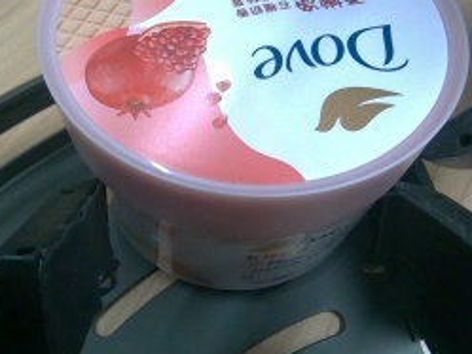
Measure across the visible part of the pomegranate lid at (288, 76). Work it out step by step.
Physical size: about 7.8 cm
Edges: (46, 76), (465, 76)
Size in the image = 465 - 46 = 419 px
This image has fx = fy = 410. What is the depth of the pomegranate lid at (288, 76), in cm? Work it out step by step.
Distance = focal length * physical size / size in the image = 410 * 7.8 / 419 = 7.6 cm
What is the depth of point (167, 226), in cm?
8.1
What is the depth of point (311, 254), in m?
0.099
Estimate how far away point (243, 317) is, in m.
0.137
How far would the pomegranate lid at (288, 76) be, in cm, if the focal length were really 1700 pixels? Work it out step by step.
Distance = focal length * physical size / size in the image = 1700 * 7.8 / 419 = 31.6 cm
